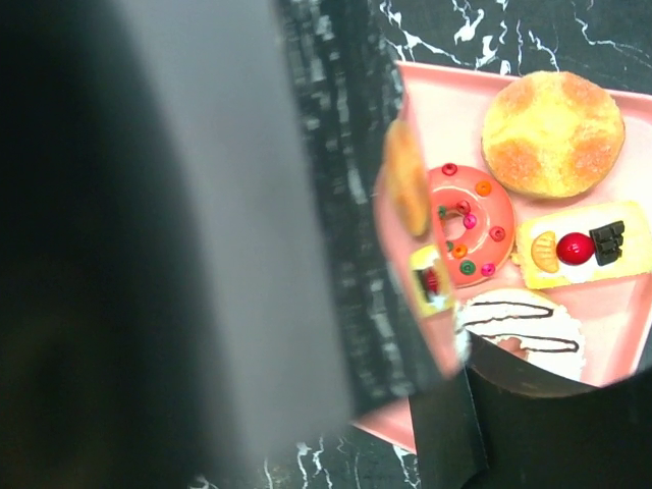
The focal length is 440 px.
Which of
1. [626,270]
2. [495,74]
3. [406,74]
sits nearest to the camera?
[626,270]

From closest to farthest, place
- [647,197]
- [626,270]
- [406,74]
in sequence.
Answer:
1. [626,270]
2. [647,197]
3. [406,74]

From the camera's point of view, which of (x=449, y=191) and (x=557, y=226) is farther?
(x=449, y=191)

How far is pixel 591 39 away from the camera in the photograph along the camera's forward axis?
0.243m

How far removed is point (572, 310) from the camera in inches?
9.09

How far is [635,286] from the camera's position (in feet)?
0.724

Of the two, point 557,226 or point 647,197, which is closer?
point 557,226

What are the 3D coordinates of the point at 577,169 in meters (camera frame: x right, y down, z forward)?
(0.121, -0.036, 0.209)

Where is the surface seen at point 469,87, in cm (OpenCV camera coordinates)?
(8.5, -9.4, 26.1)

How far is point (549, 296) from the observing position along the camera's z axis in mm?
234

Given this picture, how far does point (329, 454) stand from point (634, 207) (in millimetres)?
223

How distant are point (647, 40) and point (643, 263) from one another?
130 mm

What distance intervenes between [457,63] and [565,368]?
0.610 feet

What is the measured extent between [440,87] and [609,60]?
9.2 cm

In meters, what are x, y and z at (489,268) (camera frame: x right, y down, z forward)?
(0.085, 0.012, 0.228)

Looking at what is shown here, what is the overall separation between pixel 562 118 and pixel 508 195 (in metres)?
0.050

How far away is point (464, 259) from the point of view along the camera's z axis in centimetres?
23.1

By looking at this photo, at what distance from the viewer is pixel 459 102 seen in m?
0.263

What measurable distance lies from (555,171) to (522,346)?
3.48 inches

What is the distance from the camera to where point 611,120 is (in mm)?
209

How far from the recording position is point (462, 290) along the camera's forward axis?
0.241 metres

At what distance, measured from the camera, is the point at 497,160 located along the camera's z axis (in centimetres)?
22.7

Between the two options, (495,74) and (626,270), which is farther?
(495,74)
